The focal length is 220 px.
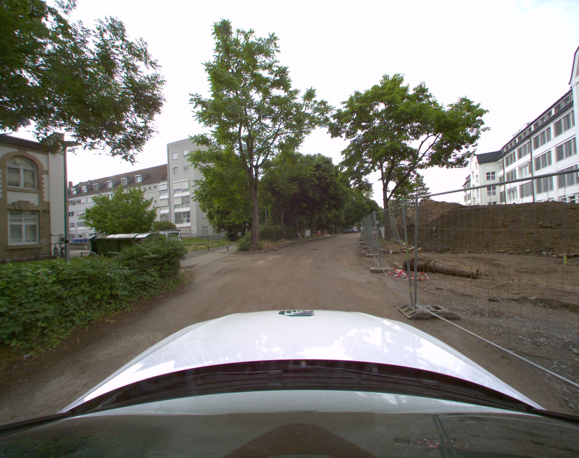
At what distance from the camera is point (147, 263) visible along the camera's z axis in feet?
16.7

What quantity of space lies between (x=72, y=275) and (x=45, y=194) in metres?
18.1

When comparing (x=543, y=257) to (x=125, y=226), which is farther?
(x=125, y=226)

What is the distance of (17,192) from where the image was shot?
13.9 metres

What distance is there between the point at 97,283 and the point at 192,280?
292cm

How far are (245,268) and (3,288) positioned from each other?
6.20 meters

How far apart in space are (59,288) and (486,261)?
37.4 feet

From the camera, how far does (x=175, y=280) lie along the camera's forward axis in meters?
6.15

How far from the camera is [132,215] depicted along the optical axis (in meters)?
30.4

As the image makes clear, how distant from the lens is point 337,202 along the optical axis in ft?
91.4

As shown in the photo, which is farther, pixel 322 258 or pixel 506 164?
pixel 506 164

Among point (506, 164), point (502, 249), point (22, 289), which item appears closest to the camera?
point (22, 289)

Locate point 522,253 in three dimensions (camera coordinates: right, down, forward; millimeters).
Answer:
(9273, 1040, 8772)

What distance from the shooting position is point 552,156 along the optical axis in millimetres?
35160

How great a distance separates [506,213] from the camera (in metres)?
10.9

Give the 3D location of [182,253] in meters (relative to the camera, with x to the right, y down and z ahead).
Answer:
(-3.26, 0.73, 6.34)

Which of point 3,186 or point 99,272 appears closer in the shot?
point 99,272

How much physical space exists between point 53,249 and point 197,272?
15.0 metres

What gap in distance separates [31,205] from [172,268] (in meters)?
16.3

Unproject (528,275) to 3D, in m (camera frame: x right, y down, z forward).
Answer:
(6.46, 1.29, 5.95)

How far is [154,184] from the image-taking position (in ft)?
153

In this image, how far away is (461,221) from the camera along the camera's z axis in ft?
41.6

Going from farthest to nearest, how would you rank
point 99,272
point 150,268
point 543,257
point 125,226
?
point 125,226 → point 543,257 → point 150,268 → point 99,272
